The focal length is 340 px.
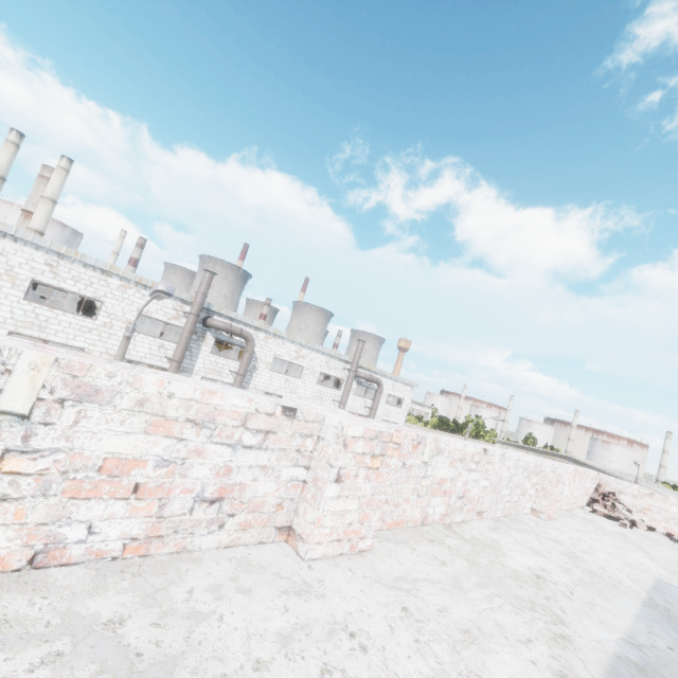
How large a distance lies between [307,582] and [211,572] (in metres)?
0.49

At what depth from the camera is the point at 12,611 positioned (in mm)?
1104

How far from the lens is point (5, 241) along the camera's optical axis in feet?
48.7

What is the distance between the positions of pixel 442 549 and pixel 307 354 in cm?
2377

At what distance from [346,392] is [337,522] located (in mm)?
25938

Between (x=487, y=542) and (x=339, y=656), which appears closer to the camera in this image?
(x=339, y=656)

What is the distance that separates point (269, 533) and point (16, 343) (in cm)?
155

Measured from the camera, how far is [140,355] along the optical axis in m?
18.8

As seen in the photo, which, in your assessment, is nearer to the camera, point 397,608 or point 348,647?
point 348,647

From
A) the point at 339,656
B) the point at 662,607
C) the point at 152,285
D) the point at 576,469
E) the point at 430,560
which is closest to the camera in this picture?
the point at 339,656

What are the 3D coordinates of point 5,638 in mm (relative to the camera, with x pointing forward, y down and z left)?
(1018, 898, 1000)

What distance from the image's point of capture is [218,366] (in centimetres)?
2173

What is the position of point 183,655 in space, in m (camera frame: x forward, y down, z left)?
(1.14, 1.06, 0.52)

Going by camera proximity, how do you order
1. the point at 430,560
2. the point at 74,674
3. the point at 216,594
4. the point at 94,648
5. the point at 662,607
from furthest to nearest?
the point at 662,607 > the point at 430,560 > the point at 216,594 > the point at 94,648 > the point at 74,674

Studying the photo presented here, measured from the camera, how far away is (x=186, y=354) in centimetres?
2038

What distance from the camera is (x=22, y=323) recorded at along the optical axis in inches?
611

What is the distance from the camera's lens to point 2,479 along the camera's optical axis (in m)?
1.20

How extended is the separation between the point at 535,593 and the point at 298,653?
2.04 meters

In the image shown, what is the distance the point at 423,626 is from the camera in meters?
1.68

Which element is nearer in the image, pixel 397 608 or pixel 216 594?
pixel 216 594

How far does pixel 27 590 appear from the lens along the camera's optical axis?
120 centimetres

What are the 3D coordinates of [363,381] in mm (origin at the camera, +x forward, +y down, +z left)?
(30719, 3888, -2256)

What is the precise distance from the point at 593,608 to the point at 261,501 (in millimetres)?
2609
